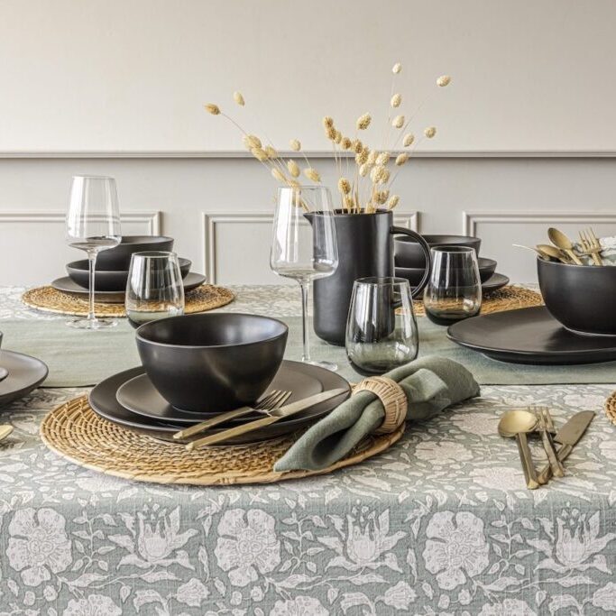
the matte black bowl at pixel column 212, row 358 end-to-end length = 0.15 m
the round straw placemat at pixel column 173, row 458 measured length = 0.35 m
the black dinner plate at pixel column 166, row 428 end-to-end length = 0.27 m
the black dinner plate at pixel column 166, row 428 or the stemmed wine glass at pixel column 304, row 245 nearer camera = the black dinner plate
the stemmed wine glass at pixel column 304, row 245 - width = 0.08 m
